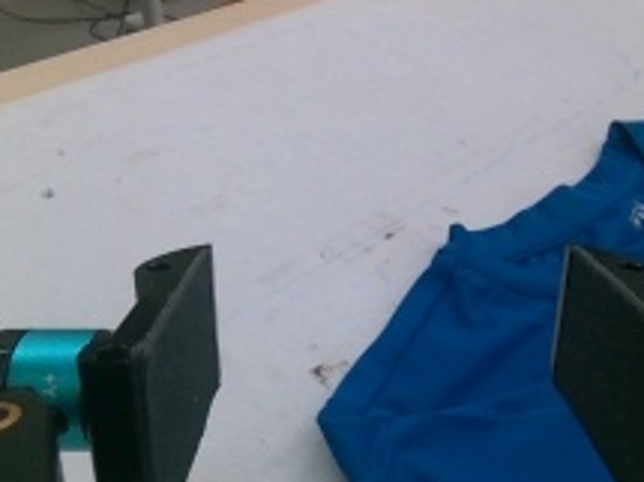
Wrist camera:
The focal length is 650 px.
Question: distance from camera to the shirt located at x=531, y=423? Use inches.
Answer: 7.6 in

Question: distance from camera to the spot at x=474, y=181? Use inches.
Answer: 11.7 in

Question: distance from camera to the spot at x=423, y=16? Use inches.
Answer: 17.6 in

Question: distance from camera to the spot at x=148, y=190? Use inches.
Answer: 11.5 in

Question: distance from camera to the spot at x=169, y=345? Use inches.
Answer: 3.2 in

